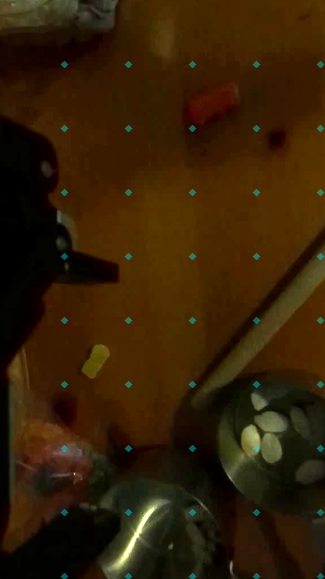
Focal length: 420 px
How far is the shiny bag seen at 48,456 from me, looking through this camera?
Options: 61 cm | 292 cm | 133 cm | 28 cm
28 cm
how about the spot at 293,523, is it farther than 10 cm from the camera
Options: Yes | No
Yes
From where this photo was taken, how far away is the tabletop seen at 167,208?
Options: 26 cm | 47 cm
26 cm
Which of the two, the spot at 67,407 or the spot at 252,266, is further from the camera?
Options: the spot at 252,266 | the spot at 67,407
the spot at 67,407
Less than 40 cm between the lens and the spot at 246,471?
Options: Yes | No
Yes
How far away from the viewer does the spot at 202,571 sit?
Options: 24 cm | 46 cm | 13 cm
24 cm
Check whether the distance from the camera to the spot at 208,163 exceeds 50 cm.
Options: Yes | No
No
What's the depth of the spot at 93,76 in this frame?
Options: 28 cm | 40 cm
28 cm
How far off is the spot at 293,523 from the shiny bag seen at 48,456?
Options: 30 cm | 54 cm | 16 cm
16 cm
